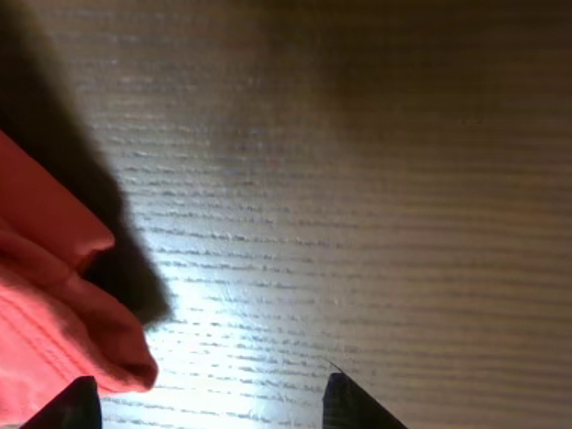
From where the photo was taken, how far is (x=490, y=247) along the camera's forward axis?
0.529 ft

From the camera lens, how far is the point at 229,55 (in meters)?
0.14

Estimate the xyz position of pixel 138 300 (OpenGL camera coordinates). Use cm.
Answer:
(-4.9, -2.9, -15.8)

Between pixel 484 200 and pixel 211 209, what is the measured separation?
81 mm

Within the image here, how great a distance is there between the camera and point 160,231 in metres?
0.15

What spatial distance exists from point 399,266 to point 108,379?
9.7 centimetres

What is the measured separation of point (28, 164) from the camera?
0.449 feet

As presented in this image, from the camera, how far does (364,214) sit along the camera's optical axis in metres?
0.15

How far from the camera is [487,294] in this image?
166 millimetres

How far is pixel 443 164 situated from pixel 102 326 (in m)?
0.11

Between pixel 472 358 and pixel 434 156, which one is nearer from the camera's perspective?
pixel 434 156

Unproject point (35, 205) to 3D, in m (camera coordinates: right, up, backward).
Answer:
(-0.074, 0.003, -0.137)

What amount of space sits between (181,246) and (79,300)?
0.04 metres

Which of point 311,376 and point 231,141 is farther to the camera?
point 311,376

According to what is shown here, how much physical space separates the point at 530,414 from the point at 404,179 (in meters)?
0.10

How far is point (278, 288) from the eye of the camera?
0.16 meters

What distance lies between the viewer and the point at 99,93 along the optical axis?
0.14 m

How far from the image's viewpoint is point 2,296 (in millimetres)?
130

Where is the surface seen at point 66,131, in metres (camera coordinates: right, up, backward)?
(-0.066, 0.025, -0.140)

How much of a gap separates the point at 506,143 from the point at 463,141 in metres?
0.01

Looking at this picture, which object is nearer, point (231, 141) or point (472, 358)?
point (231, 141)
